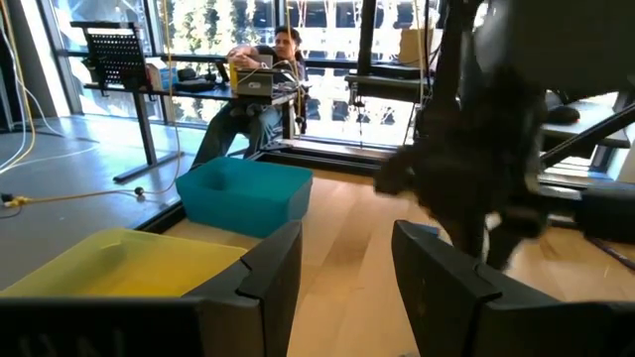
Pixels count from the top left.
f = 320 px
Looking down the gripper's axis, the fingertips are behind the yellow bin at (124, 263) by 21.5 centimeters.
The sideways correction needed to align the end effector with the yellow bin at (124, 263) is 23.6 centimeters to the left.
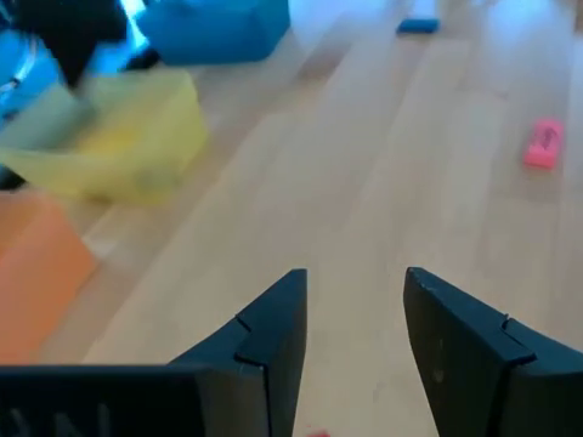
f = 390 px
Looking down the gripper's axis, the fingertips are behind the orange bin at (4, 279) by 14.3 centimeters.
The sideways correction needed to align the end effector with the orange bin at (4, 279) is 22.6 centimeters to the left.
